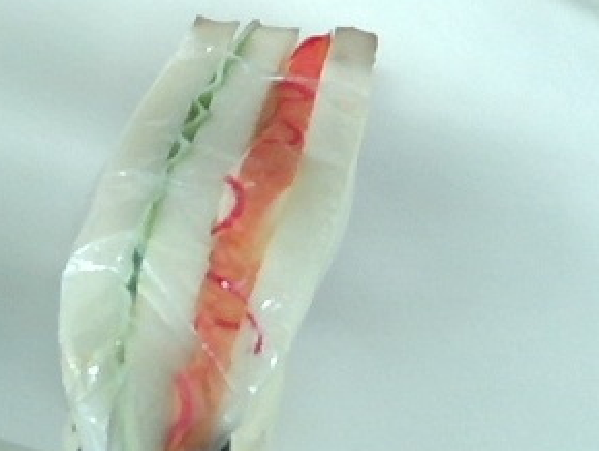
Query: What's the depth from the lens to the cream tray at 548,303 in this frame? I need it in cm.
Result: about 32.1 cm
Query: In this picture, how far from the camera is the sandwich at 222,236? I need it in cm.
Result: about 14.0 cm
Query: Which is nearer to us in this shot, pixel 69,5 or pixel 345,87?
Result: pixel 345,87
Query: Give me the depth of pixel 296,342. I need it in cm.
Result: about 31.4 cm
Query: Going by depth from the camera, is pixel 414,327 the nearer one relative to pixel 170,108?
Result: no
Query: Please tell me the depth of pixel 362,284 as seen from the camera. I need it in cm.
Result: about 30.8 cm
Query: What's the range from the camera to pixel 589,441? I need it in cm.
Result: about 34.9 cm
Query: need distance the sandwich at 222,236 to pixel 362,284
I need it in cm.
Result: about 17.3 cm
